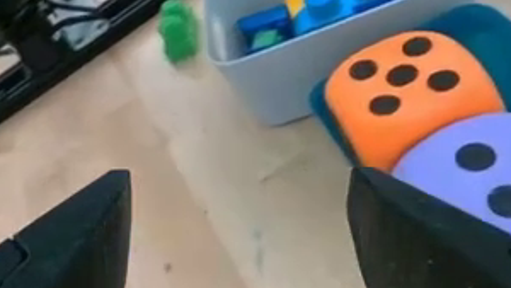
If you kept only the pixel columns with index above width / 2, would the orange die at pixel (x=411, y=84) still be visible? Answer: yes
Would the purple die at pixel (x=498, y=162) sit on the right once the photo is rotated through 180 degrees? Answer: no
Rotate the picture 270 degrees clockwise. Does the orange die at pixel (x=411, y=84) end up below or above the purple die at pixel (x=498, y=162)? Answer: below
